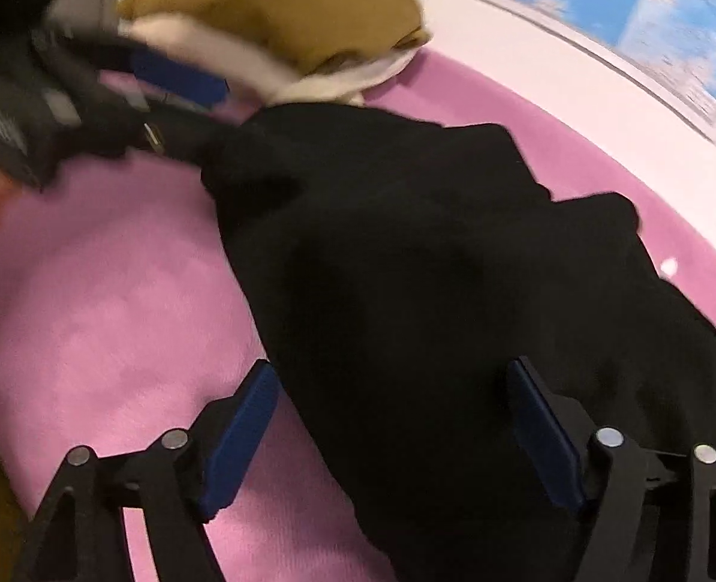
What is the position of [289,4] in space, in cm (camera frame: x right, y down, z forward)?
(-7.1, -26.3, 26.4)

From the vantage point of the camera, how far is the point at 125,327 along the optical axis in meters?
0.16

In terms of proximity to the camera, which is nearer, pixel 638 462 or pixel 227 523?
pixel 638 462

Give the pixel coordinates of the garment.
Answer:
(447,302)

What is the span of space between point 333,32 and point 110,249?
9.97 inches

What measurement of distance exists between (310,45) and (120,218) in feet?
0.66

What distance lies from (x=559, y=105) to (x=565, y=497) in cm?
42.1

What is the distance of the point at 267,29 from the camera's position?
254 millimetres

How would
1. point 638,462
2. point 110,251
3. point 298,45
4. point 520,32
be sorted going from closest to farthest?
1. point 638,462
2. point 110,251
3. point 298,45
4. point 520,32

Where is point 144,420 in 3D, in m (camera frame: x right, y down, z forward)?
(-0.096, 0.058, 0.138)

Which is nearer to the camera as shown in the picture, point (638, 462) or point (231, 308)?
point (638, 462)

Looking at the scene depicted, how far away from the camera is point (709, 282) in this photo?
290 mm

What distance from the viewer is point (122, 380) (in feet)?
0.48

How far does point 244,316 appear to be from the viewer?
0.599 feet

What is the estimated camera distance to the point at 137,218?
19.6cm

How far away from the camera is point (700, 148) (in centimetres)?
24.3

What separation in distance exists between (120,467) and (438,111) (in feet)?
1.54

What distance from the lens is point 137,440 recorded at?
0.431ft
